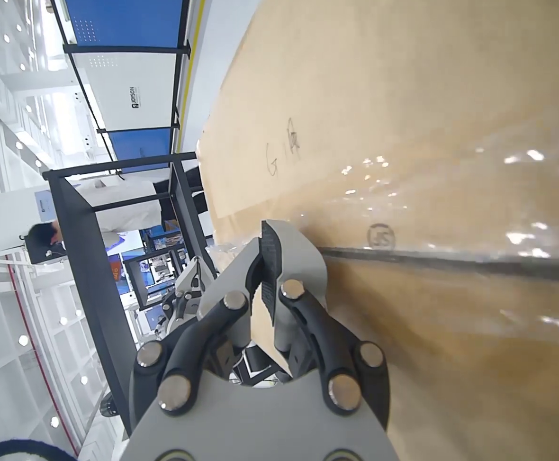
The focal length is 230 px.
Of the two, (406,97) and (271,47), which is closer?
(406,97)

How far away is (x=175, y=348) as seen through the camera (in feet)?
0.218

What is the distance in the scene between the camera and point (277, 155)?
0.131m

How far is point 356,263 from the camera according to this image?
0.315ft

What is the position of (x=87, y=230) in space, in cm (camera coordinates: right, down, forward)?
(-60.9, 0.3, 68.2)

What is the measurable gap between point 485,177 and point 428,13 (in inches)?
1.71

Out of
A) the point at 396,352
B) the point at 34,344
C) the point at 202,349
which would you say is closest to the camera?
the point at 202,349

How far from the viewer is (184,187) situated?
0.739m

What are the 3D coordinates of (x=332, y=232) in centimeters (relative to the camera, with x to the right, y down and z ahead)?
(2.3, 0.2, 10.4)

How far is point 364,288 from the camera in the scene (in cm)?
9.6

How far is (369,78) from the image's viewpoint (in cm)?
7.1

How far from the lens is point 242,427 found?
0.165ft

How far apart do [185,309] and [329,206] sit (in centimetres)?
26.7

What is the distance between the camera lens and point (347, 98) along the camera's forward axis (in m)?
0.081

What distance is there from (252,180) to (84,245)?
27.38 inches

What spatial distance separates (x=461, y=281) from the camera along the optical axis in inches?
2.50

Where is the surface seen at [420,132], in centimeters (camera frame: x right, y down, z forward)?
(3.9, -2.7, 6.3)

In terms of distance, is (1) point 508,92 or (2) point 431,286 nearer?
(1) point 508,92

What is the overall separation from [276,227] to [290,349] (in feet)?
0.170

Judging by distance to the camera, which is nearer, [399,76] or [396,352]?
[399,76]

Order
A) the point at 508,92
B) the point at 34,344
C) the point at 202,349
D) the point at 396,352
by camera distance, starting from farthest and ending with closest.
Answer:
the point at 34,344 > the point at 396,352 > the point at 202,349 > the point at 508,92

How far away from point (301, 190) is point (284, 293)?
5.5 centimetres

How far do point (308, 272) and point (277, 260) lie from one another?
1.4cm
